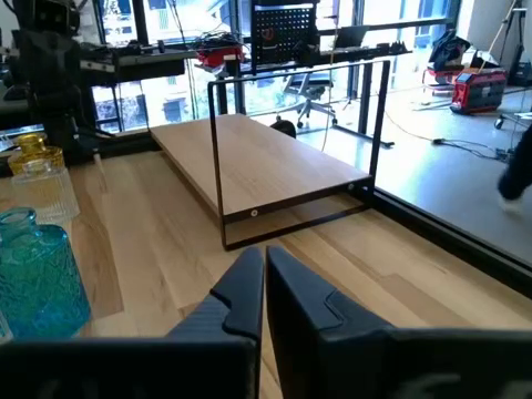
Operator: Which side of the teal vase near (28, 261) do I put my fingers on to slide it closer to the gripper, right or left, in the camera view?
Robot: left
Operator: If the teal vase were nudged toward the picture's centre line, which way would it travel, left or right?
Robot: right
